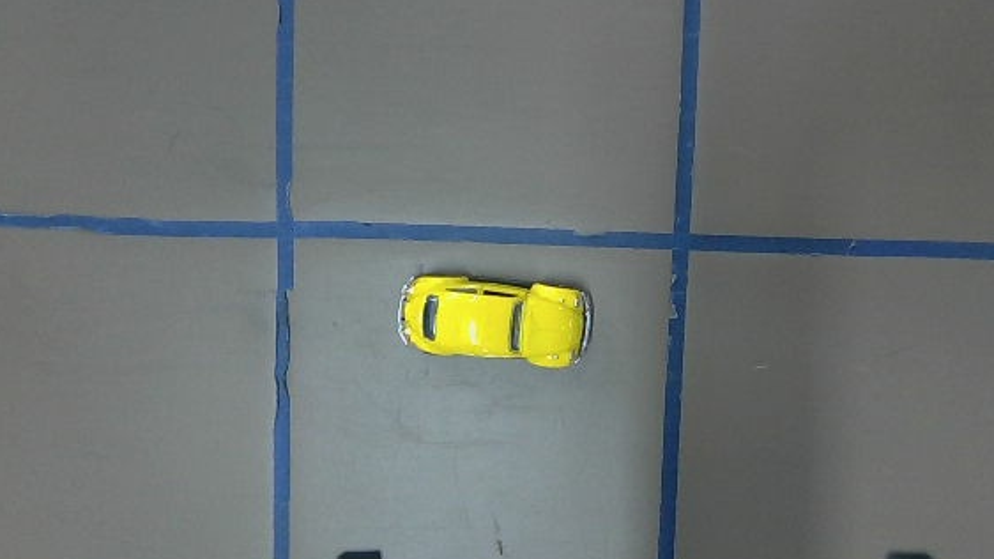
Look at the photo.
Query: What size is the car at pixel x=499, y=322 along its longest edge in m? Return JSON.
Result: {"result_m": 0.112}
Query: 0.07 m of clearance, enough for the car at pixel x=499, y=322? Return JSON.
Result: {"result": true}
